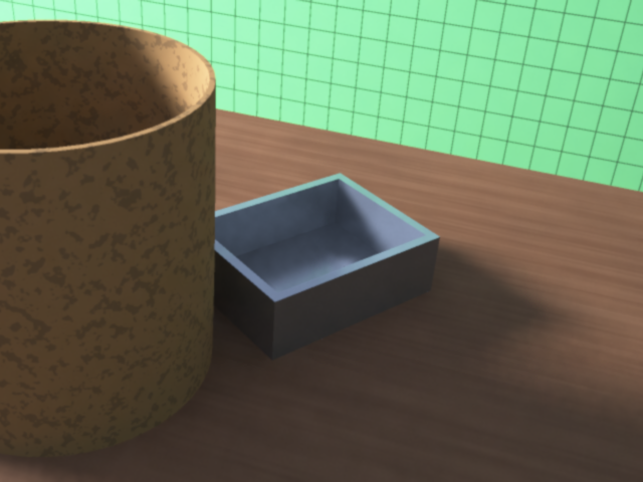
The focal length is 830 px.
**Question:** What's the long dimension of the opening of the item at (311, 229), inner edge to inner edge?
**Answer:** 8 cm

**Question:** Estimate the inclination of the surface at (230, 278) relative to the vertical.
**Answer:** 0 degrees

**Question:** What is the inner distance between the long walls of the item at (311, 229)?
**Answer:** 6 cm

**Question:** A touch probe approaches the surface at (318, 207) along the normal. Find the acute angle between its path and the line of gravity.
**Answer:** 90 degrees

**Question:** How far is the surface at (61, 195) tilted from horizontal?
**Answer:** 90 degrees

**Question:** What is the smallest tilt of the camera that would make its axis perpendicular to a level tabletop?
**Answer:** 58 degrees

